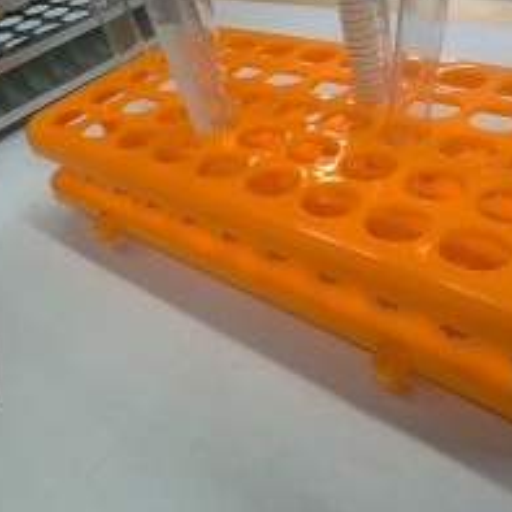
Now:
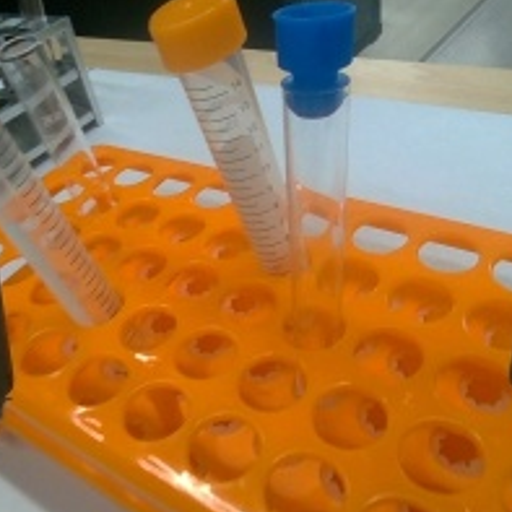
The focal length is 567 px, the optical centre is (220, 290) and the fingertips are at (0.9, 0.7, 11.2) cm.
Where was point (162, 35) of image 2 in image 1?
out of view
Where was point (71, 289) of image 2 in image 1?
[205, 103]
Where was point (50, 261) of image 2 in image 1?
[196, 81]
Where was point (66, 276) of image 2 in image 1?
[204, 93]
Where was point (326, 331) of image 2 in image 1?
[415, 135]
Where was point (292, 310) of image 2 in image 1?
[386, 124]
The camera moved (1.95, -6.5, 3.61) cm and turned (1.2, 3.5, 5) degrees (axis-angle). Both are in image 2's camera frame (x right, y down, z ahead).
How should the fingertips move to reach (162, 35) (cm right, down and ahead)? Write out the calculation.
Match in image 1: out of view, so can't triangulate
Depth ≈ 12.9 cm
Right of the camera = (x - centre x) × depth / focal length = (162 - 220) × 12.9 / 567 = -1.3 cm
Down from the camera = (y - centre y) × depth / focal length = (35 - 290) × 12.9 / 567 = -5.8 cm
Offset = (right, down, depth) - fingertips = (-1.3, -5.8, 12.9) - (0.9, 0.7, 11.2) = (-2.2, -6.5, 1.7) cm
Between the fingers? no
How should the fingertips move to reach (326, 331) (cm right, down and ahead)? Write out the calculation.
Match in image 1: (415, 135)
Lens distortion: small
Without the rotation = (415, 135) rotated by (-1.2, -3.5, -5) degrees = (363, 136)
Shift in y = 136 - 331 = -195 px
Pixels from centre = 136 - 290 = -154 px
Depth = (focal length × move down - pixels from centre × move ahead) / shift = (567 × (-6.5) - (-154) × 3.61) / (-195) = (-3685.5 - (-555.94)) / (-195) = -3129.56 / (-195) = 16.0 cm
Right of the camera = (x - centre x) × depth / focal length = (326 - 220) × 16.0 / 567 = 3.0 cm
Down from the camera = (y - centre y) × depth / focal length = (331 - 290) × 16.0 / 567 = 1.2 cm
Offset = (right, down, depth) - fingertips = (3.0, 1.2, 16.0) - (0.9, 0.7, 11.2) = (2.1, 0.5, 4.8) cm
Between the fingers? no
